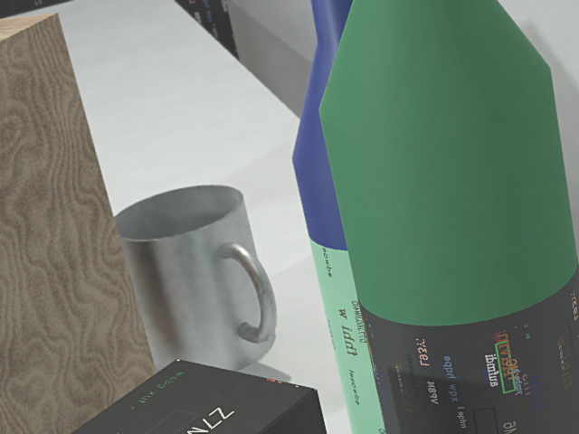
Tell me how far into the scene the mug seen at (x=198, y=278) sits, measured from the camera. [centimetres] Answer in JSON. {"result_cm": 81.9}
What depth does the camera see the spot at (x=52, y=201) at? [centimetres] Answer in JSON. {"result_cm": 73.0}
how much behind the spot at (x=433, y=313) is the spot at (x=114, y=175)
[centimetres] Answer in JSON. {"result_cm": 75.7}
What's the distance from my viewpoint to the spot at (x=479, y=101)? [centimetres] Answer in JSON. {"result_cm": 47.4}
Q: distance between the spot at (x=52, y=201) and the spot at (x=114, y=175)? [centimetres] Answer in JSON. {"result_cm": 53.1}
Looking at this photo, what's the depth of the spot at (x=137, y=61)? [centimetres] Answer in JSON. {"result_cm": 165.8}
